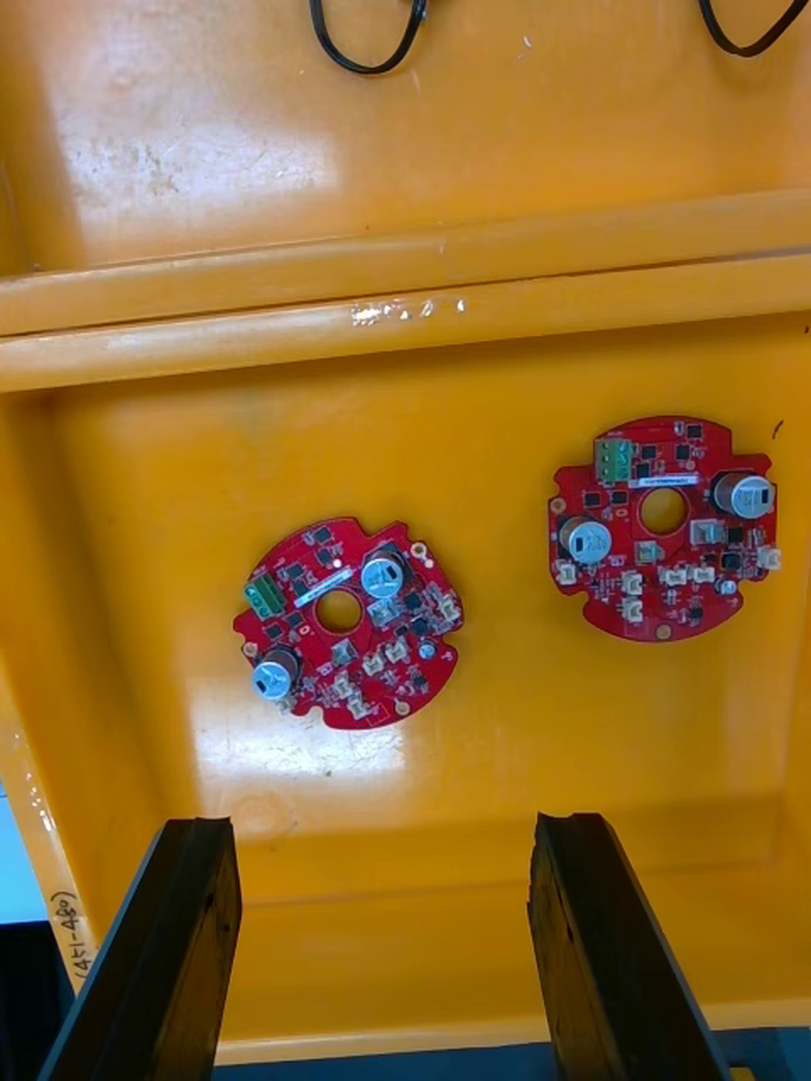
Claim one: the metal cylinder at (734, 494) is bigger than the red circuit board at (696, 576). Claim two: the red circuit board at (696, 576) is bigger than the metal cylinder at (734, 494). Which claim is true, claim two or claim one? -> claim two
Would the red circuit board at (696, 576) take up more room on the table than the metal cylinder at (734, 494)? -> yes
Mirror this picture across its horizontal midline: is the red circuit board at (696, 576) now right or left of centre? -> right
